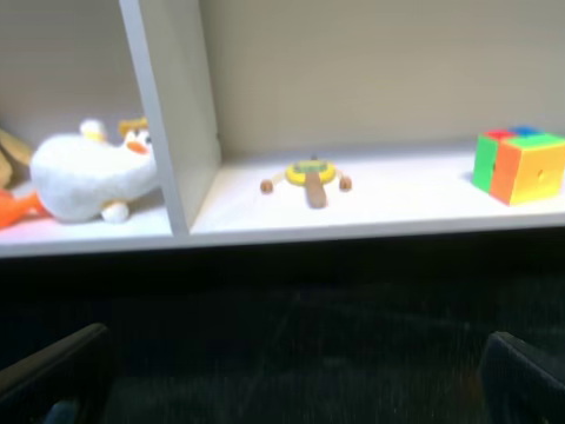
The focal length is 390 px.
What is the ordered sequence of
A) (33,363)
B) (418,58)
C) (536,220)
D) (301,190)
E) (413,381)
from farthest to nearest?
(418,58), (301,190), (536,220), (413,381), (33,363)

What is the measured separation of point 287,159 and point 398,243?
16.9 cm

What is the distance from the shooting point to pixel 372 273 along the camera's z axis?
35.9cm

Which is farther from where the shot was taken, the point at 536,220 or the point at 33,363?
the point at 536,220

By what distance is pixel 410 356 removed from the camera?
0.923 ft

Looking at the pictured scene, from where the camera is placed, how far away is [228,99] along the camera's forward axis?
1.555 ft

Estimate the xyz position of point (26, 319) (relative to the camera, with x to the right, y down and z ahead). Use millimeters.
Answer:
(-228, 96, 351)

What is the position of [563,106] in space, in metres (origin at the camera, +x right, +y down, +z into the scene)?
(0.357, -0.134, 0.468)

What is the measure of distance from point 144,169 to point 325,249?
0.19 meters

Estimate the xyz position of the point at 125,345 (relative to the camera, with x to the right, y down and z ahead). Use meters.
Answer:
(-0.127, 0.109, 0.316)

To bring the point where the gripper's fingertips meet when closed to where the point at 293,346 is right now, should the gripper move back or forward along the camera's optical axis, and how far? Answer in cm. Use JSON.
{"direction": "forward", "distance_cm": 20.2}

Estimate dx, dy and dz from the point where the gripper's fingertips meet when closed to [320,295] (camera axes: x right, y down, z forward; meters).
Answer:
(0.030, 0.044, 0.245)

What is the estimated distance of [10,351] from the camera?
0.32m

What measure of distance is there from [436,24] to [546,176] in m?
0.22

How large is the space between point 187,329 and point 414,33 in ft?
1.31

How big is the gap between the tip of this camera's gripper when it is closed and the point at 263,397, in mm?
195

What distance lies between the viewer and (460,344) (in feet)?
0.93

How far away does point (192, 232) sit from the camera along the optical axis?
33.6cm

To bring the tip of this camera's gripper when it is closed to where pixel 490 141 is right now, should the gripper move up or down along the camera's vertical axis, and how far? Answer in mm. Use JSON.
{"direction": "up", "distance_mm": 94}

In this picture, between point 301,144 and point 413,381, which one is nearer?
point 413,381

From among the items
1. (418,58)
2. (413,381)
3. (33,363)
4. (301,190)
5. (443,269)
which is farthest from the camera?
(418,58)

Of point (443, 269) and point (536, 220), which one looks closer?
point (536, 220)

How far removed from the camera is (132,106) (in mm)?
460

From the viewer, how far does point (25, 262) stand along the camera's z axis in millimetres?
426

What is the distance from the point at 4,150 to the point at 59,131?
64 mm

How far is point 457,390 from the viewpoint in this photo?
25.2cm

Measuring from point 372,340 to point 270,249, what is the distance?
144 mm
